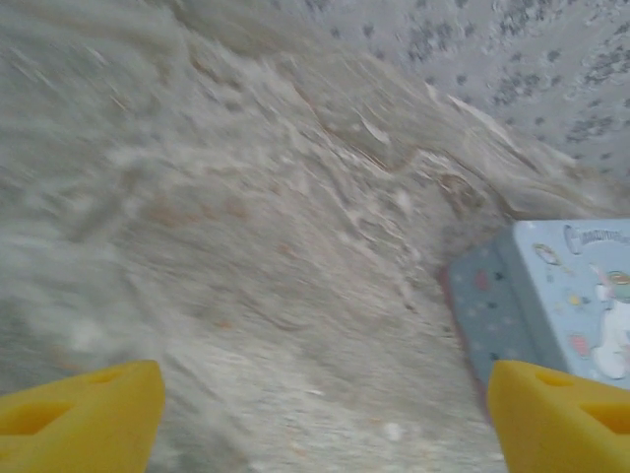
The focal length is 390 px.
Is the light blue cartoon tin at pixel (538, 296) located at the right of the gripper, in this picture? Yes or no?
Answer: yes
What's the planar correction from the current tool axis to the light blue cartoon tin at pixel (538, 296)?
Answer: right by 12.2 cm / down by 5.1 cm
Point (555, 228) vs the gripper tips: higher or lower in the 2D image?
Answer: higher
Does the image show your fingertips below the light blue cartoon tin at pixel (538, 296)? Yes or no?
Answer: yes
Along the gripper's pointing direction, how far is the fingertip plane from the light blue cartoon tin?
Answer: 11.0 cm
